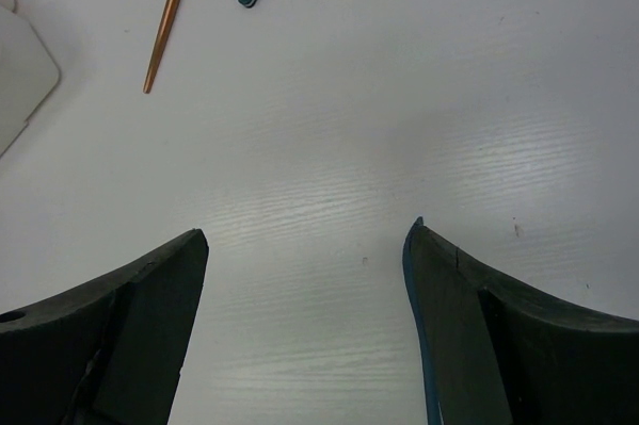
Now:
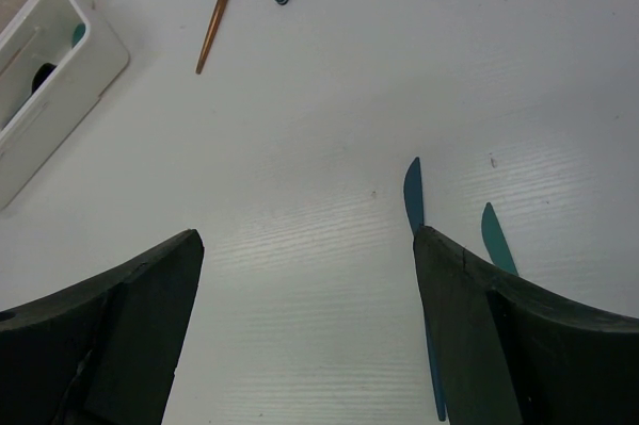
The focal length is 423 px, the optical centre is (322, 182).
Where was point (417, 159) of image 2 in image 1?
[425, 217]
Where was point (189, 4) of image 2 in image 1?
[133, 5]
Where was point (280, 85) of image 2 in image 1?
[247, 113]
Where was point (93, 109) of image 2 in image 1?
[22, 135]
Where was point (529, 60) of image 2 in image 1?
[572, 89]
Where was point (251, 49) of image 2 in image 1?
[210, 65]
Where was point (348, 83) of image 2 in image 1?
[334, 113]
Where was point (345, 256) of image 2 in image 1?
[334, 337]
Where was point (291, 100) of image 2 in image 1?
[263, 133]
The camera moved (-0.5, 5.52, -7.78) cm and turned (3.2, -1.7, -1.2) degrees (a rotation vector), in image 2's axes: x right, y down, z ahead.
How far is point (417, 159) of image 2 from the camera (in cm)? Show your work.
Same point in image 1: (425, 217)
Lens distortion: small
Without the rotation = (425, 217) rotated by (-3.2, 1.7, 1.2) degrees = (438, 244)
Disparity in y = 244 - 159 = 85 px
Pixels from centre = 244 - 182 = 62 px
Depth = (focal length · move down - pixels from centre · move ahead) / disparity = (423 · 5.52 - 62 · (-7.78)) / 85 = (2334.96 - (-482.36)) / 85 = 2817.32 / 85 = 33.1 cm
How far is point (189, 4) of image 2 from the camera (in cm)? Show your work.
Same point in image 1: (133, 5)
Lens distortion: small
Without the rotation = (133, 5) rotated by (-3.2, 1.7, 1.2) degrees = (155, 31)
Disparity in x = 155 - 189 = -34 px
Pixels from centre = 155 - 322 = -167 px
Depth = (focal length · move right - pixels from centre · move ahead) / disparity = (423 · (-0.5) - (-167) · (-7.78)) / (-34) = (-211.5 - 1299.26) / (-34) = -1510.76 / (-34) = 44.4 cm
